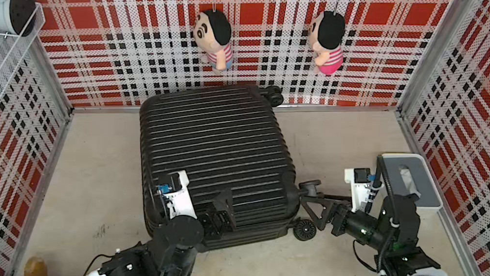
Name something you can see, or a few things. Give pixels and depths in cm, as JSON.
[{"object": "plush doll pink outfit", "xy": [327, 30], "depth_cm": 95.7}, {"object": "plush doll blue shorts", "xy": [213, 29], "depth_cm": 93.0}, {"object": "white round alarm clock", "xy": [12, 7], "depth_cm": 79.1}]
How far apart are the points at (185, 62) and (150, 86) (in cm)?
16.3
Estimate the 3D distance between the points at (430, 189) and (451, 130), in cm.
20.2
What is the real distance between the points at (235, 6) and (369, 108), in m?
0.62
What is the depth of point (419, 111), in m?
1.21
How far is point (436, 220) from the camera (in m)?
0.97
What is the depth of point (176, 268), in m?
0.55
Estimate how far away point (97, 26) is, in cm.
103.8
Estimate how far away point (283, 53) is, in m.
1.14
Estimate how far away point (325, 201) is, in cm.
73.4
